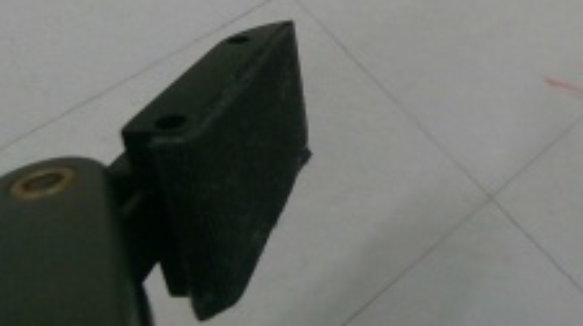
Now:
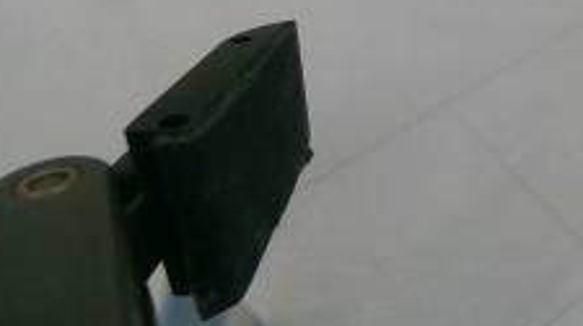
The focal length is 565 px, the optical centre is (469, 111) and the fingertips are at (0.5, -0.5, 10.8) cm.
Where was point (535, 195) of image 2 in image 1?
[397, 103]
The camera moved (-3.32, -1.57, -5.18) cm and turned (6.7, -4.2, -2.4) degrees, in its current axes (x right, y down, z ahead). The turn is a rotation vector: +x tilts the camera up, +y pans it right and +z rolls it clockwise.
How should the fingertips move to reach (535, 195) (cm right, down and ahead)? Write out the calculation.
In image 1: (397, 103)
Lens distortion: small
With the camera's turn undone = (397, 103) rotated by (-6.7, 4.2, 2.4) degrees = (438, 167)
Disparity in x = 438 - 535 = -97 px
Pixels from centre = 438 - 469 = -31 px
Depth = (focal length × move right - pixels from centre × move ahead) / disparity = (565 × (-3.32) - (-31) × (-5.18)) / (-97) = (-1875.8 - 160.58) / (-97) = -2036.38 / (-97) = 21.0 cm
Right of the camera = (x - centre x) × depth / focal length = (535 - 469) × 21.0 / 565 = 2.5 cm
Down from the camera = (y - centre y) × depth / focal length = (195 - 111) × 21.0 / 565 = 3.1 cm
From the fingertips = (right, down, depth) - fingertips = (2.5, 3.1, 21.0) - (0.5, -0.5, 10.8) = (2.0, 3.6, 10.2) cm
Between the fingers? no
